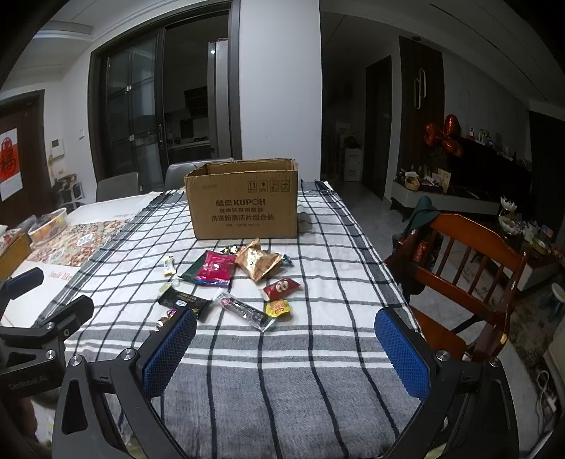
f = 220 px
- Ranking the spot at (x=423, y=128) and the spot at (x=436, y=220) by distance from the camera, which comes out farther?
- The spot at (x=423, y=128).
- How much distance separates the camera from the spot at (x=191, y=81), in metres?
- 2.70 m.
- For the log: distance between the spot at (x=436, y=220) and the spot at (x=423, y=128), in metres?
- 2.34 m.
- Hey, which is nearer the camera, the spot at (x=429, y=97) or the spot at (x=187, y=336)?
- The spot at (x=187, y=336).
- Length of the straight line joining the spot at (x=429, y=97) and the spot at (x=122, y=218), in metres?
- 3.05 m.
